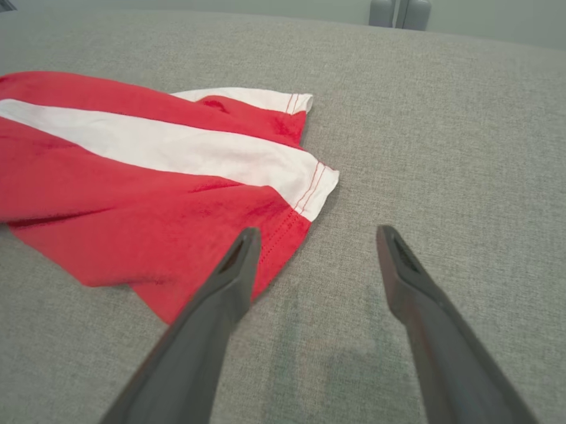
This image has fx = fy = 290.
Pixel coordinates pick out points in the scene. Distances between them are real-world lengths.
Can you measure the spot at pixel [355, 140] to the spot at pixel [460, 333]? Around 18 cm.
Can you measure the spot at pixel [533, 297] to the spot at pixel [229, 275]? Around 19 cm.
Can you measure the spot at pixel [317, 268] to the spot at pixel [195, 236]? Around 8 cm.
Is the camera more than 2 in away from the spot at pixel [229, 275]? Yes.
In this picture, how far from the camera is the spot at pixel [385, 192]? Approximately 20 cm.
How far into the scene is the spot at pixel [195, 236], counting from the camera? It's about 17 cm away.
